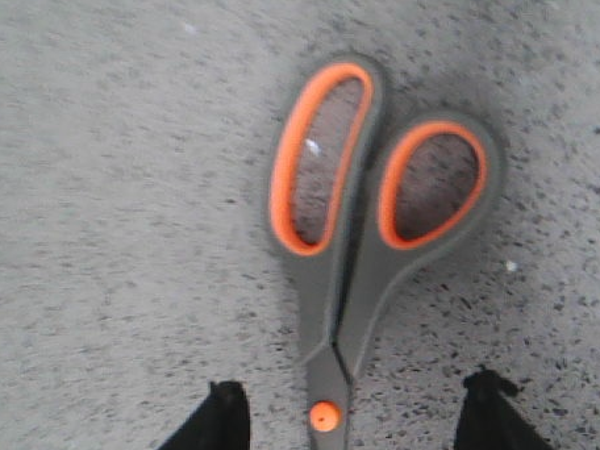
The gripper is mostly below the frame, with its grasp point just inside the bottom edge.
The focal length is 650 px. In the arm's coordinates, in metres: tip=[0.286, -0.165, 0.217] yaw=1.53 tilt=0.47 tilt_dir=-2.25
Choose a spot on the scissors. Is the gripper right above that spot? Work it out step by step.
Scissors: pixel (346, 271)
Going straight down, the gripper lands at: (464, 328)
Offset right in the image ≈ -0.040 m
Offset up in the image ≈ 0.015 m
Image right, in the arm's axes = (cos(yaw), sin(yaw)) = (cos(1.53), sin(1.53)) = (0.041, 0.999)
Image up, in the arm's axes = (-sin(yaw), cos(yaw)) = (-0.999, 0.041)
Move = offset right * image right + offset up * image up = -0.040 * (0.041, 0.999) + 0.015 * (-0.999, 0.041) = (-0.017, -0.039) m
Target = tip + move = (0.286, -0.165) + (-0.017, -0.039) = (0.269, -0.204) m
Length of the move = sqrt((-0.017)^2 + (-0.039)^2) = 0.043 m
Lined up (within 0.02 m)? 0.043 >= 0.02, so no
